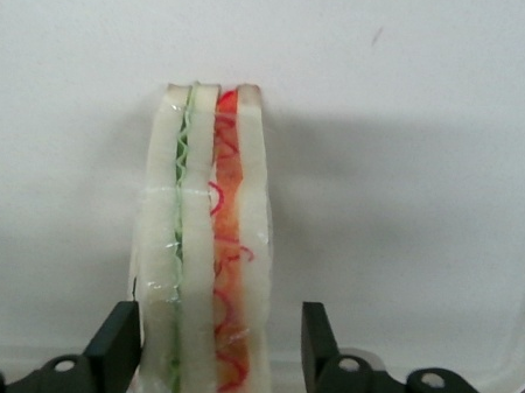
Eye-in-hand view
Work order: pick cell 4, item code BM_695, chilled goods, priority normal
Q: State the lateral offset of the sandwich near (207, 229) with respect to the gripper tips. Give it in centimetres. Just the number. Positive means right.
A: -0.5
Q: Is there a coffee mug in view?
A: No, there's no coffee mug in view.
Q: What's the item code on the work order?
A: BM_695
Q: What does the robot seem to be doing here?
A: Picking up or placing a packaged item
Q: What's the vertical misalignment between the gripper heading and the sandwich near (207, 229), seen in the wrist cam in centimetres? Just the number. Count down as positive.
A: -3.5
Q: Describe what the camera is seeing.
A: A clear-wrapped sandwich with green and orange-red filling layers sits on a plain white surface, with two black gripper fingers at the bottom of the frame.
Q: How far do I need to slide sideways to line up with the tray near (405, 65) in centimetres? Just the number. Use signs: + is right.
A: +8.6
